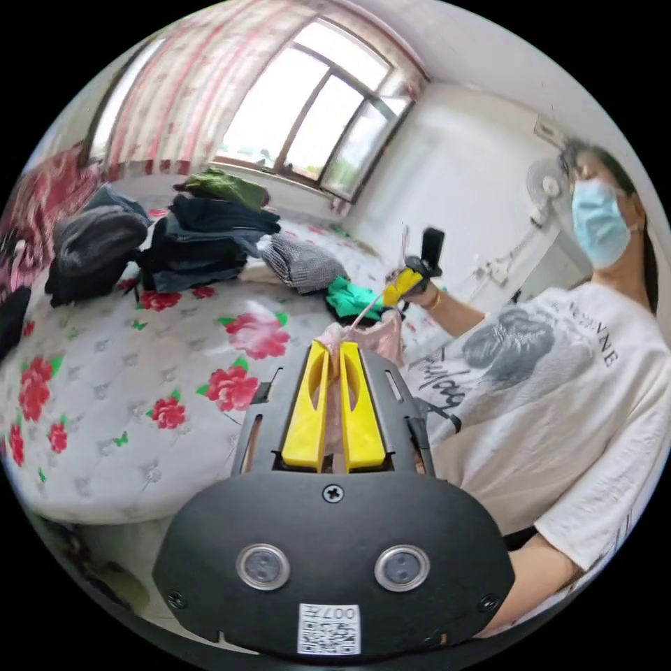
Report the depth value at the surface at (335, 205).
~211.2 cm
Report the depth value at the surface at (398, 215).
~188.1 cm
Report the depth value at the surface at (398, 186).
~173.4 cm
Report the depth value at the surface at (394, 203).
~184.1 cm
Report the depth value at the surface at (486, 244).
~134.6 cm
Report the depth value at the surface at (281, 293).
~78.1 cm
